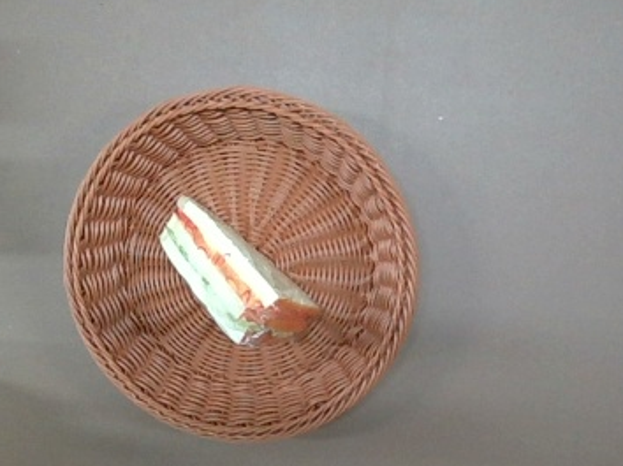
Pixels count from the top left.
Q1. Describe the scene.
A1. A round woven basket sits on a plain grey surface. Inside it lies a single wedge-shaped sandwich with layered fillings, apparently in clear wrapping. Nothing else stands out around the basket.

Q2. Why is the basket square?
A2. It isn't; the basket is round.

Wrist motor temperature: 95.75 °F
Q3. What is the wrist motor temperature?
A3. The wrist motor temperature is 95.75 °F.

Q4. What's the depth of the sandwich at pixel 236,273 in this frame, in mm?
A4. 515 millimetres

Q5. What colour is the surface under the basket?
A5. Grey.

